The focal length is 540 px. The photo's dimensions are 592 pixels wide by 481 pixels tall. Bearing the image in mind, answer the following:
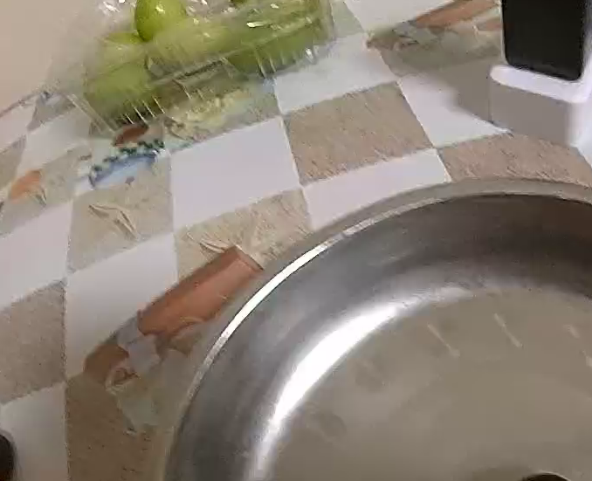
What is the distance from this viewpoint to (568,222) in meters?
0.18

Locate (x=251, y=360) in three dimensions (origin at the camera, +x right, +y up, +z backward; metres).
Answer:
(-0.016, -0.042, -0.185)

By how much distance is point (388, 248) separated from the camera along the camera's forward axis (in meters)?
0.19

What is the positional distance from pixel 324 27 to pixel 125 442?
0.25 metres

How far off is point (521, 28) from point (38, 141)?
34.0 cm

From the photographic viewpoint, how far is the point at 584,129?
22.9 cm

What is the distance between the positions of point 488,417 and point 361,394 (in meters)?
0.05

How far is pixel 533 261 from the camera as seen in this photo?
0.19 metres

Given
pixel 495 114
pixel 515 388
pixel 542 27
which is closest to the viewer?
pixel 515 388

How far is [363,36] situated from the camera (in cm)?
32.8

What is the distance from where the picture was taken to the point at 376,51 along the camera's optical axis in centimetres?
31.2

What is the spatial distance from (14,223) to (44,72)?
194mm

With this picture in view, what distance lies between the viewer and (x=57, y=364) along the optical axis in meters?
0.24

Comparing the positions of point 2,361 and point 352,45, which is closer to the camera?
point 2,361

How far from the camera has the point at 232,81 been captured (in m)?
0.32

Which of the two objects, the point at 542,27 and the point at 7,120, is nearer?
the point at 542,27

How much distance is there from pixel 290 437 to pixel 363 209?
0.285ft

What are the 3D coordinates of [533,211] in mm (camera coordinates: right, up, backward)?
(86, 14, -183)

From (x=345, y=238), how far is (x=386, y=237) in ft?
0.05

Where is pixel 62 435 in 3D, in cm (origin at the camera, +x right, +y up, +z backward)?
(-10.8, -8.3, -21.6)

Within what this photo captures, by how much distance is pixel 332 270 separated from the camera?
0.633ft

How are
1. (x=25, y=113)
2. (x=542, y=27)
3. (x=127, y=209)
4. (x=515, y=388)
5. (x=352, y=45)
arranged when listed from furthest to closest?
(x=25, y=113)
(x=352, y=45)
(x=127, y=209)
(x=542, y=27)
(x=515, y=388)

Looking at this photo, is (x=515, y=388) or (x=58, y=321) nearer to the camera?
(x=515, y=388)
